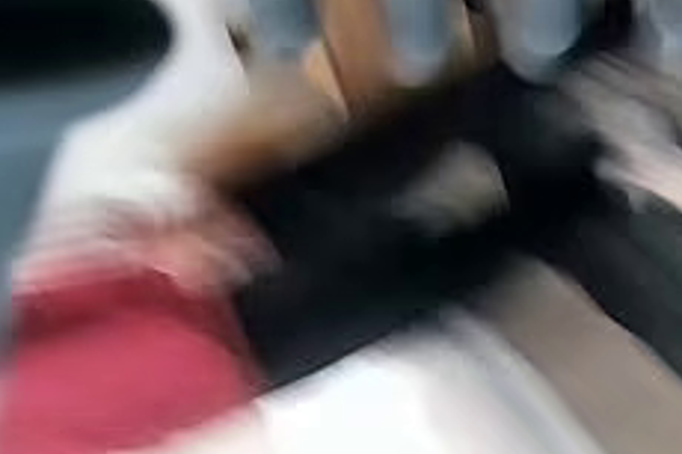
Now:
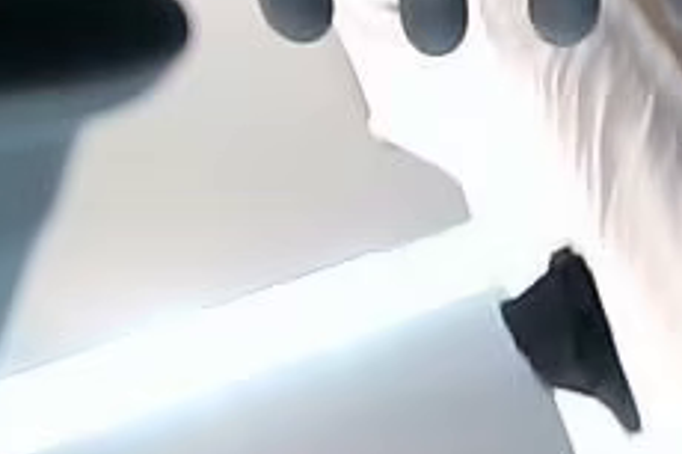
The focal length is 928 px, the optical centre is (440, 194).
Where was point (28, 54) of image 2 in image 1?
on the gripper
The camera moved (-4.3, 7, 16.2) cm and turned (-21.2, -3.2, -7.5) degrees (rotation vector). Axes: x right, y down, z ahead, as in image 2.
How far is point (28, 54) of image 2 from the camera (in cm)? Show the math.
In image 1: it moves with the camera, so can't triangulate
Depth by eye ≈ 6.7 cm
